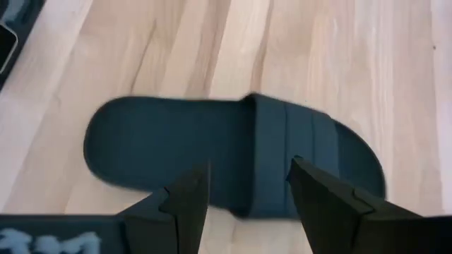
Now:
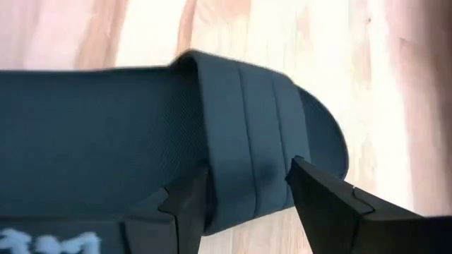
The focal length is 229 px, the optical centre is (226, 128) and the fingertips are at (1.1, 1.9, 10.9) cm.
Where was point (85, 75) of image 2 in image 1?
[184, 102]
